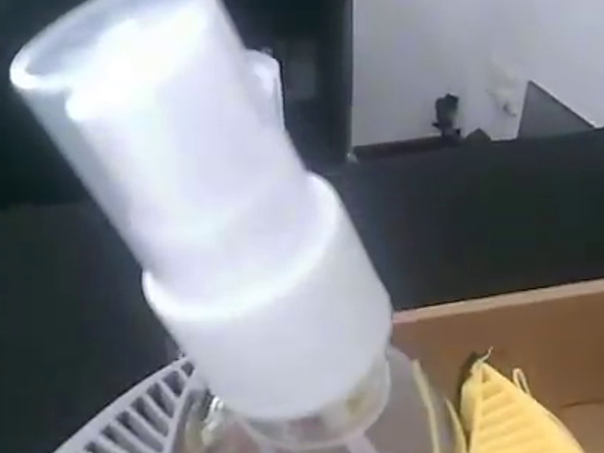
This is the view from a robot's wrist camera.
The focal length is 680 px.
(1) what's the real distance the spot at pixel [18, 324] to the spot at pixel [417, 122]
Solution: It comes to 1.733 m.
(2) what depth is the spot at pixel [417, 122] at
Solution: Its depth is about 1.942 m.
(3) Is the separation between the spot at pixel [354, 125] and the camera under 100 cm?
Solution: No
